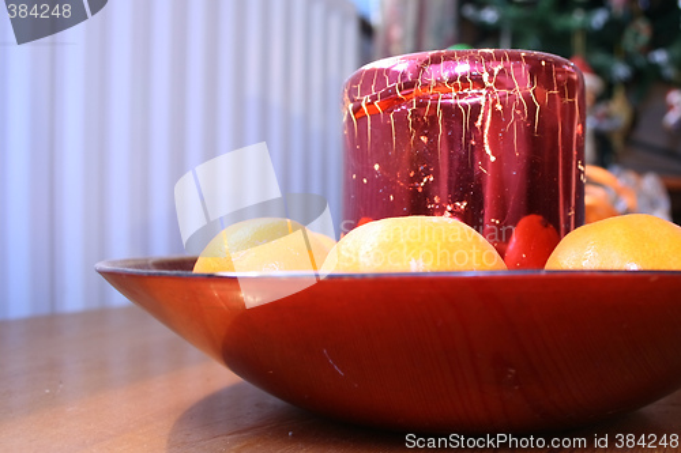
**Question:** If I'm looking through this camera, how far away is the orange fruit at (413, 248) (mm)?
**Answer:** It's roughly 346 mm from the lens.

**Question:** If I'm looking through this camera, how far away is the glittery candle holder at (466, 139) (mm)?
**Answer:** It's roughly 417 mm from the lens.

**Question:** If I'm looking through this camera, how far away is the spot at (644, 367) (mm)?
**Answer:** It's roughly 333 mm from the lens.

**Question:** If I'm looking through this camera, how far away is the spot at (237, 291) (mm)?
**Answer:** It's roughly 318 mm from the lens.

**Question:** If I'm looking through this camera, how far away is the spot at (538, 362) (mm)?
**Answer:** It's roughly 320 mm from the lens.

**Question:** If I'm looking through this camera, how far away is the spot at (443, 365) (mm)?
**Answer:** It's roughly 321 mm from the lens.

